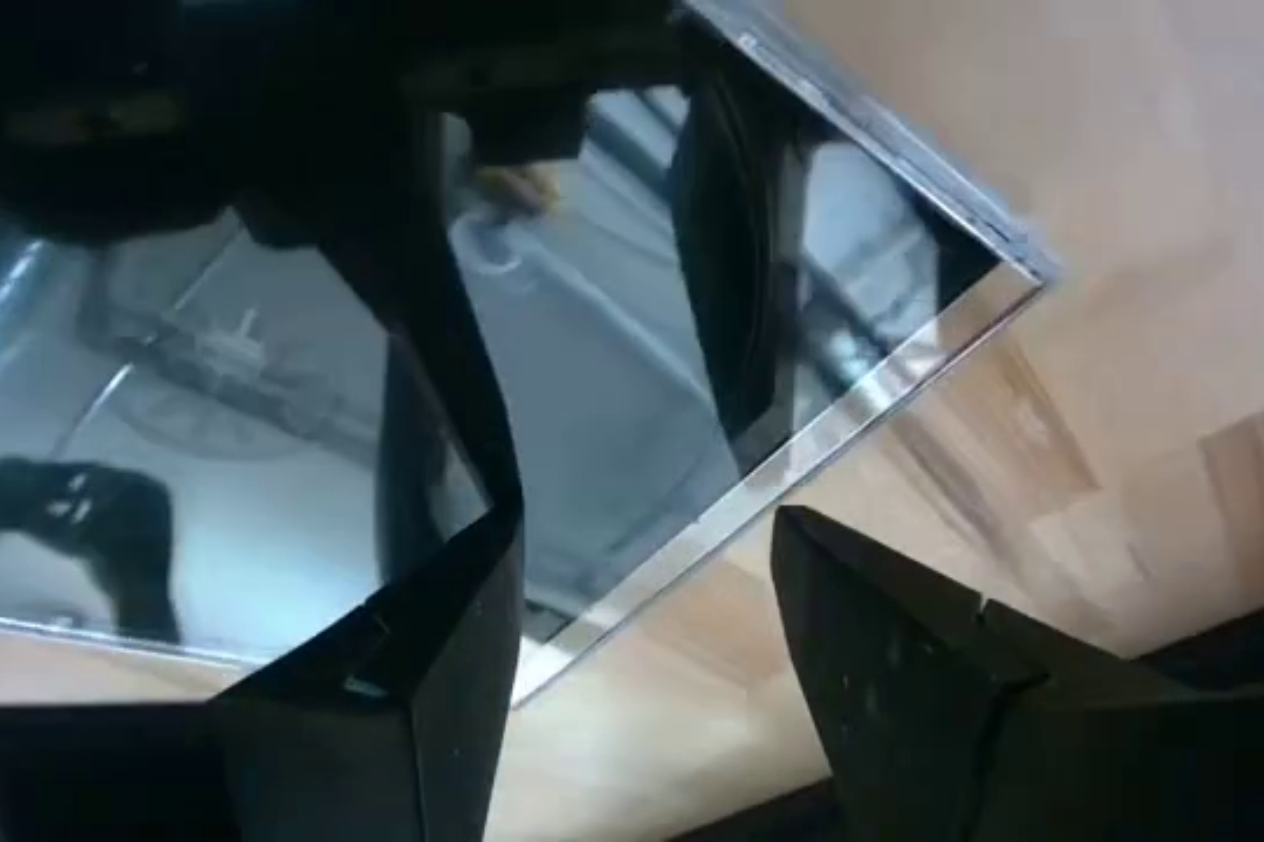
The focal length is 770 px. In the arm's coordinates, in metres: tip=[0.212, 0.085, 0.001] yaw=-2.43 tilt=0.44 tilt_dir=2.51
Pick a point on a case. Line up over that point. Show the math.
Case: at (621, 305)
Where the gripper would land: (645, 435)
Error right in the picture ≈ -0.005 m
Error up in the picture ≈ 0.027 m
Picture right, in the arm's axes = (cos(yaw), sin(yaw)) = (cos(-2.43), sin(-2.43)) = (-0.757, -0.653)
Picture up, in the arm's axes = (-sin(yaw), cos(yaw)) = (0.653, -0.757)
Move = error right * picture right + error up * picture up = -0.005 * (-0.757, -0.653) + 0.027 * (0.653, -0.757) = (0.021, -0.017) m
Target = tip + move = (0.212, 0.085) + (0.021, -0.017) = (0.233, 0.068) m
Distance to move = sqrt(0.021^2 + (-0.017)^2) = 0.027 m
Already lined up (within 0.02 m)? 0.027 >= 0.02, so no
